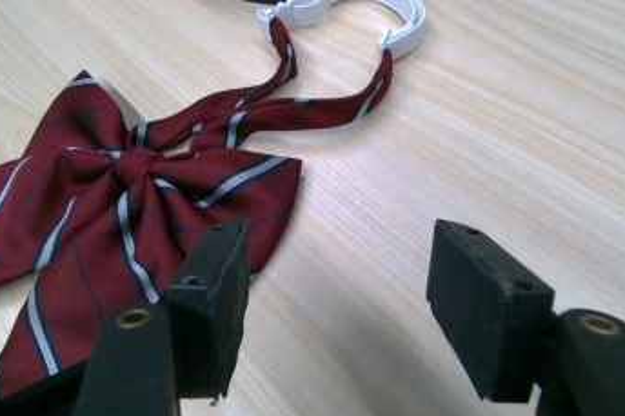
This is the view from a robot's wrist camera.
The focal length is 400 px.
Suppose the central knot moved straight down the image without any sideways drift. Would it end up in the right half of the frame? no
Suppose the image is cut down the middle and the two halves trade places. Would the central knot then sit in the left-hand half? no
